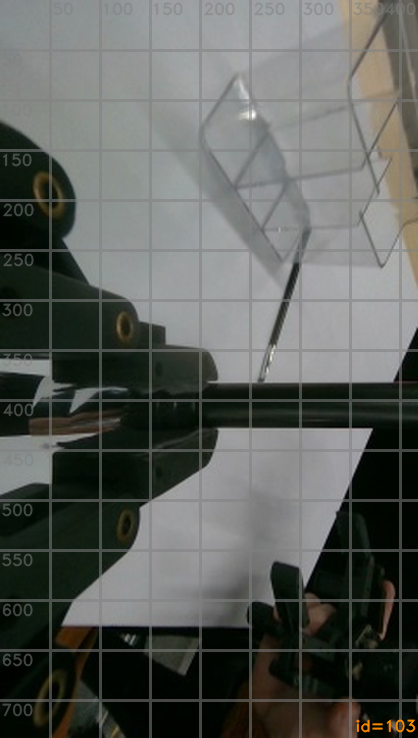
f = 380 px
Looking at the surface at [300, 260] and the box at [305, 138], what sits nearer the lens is the box at [305, 138].
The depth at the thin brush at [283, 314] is 329 mm.
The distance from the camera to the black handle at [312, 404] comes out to 82 mm.
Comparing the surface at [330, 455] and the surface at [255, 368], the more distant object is the surface at [330, 455].
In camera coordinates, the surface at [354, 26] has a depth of 180 mm.
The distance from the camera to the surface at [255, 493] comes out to 372 mm.
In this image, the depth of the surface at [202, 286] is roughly 265 mm.
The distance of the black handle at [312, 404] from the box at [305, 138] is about 174 mm.
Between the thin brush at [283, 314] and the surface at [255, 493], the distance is 177 mm.
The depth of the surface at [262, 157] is 223 mm.
